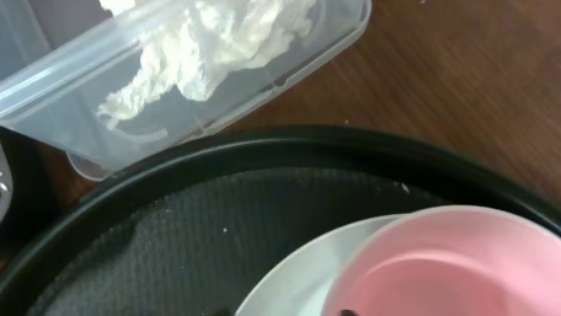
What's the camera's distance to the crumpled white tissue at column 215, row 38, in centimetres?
17.1 cm
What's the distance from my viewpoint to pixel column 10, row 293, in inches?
8.0 in
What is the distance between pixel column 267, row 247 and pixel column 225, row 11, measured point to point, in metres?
0.113 m
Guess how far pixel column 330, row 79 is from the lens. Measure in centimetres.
23.3 cm
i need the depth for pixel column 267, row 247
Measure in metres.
0.204 m
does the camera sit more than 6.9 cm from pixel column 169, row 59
yes
